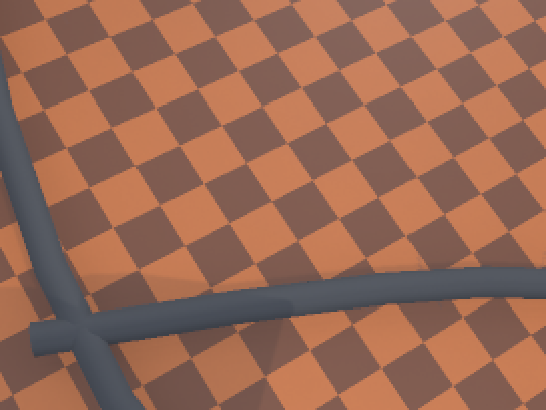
Query: Work out how far the spot at pixel (534, 352) is from the camera's viewpoint. [centimeters]
Result: 16.7 cm
Query: From where this photo was taken, how far away is the spot at pixel (35, 45) in centimeters?
Result: 18.7 cm
Query: Calculate the distance from the spot at pixel (35, 45) to the spot at pixel (221, 234). [centimeters]
Result: 6.2 cm
